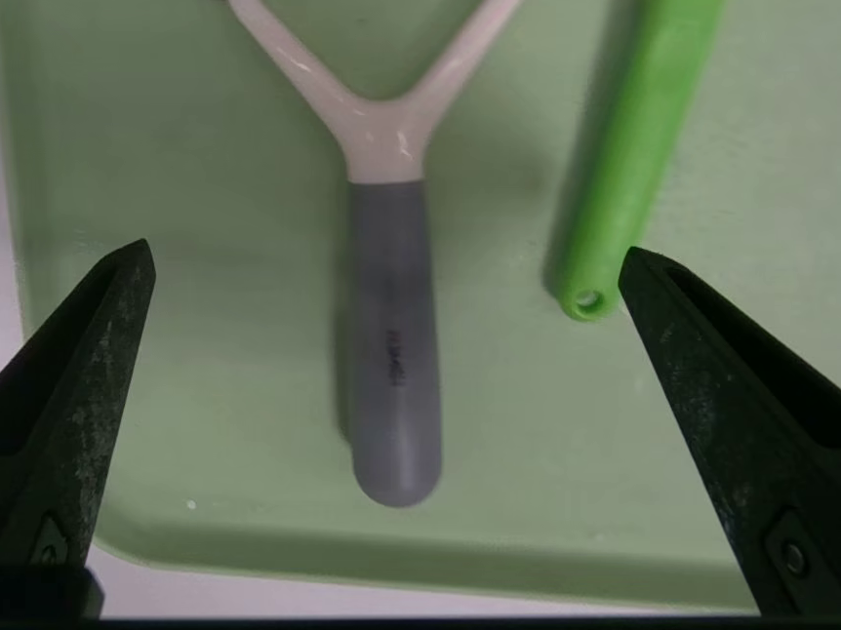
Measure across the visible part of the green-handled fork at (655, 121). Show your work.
Physical span ≈ 1.6 cm
Edges: (609, 106), (681, 130)
Apparent span = √((681 - 609)² + (130 - 106)²) = 76 px
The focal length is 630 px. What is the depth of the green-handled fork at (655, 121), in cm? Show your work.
Distance from the camera = focal length × physical span / apparent span = 630 × 1.6 / 76 = 13.3 cm
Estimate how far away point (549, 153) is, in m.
0.150
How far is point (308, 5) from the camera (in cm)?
14.2
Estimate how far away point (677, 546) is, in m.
0.183
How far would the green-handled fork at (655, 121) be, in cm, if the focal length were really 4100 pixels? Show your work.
Distance from the camera = focal length × physical span / apparent span = 4100 × 1.6 / 76 = 86.3 cm
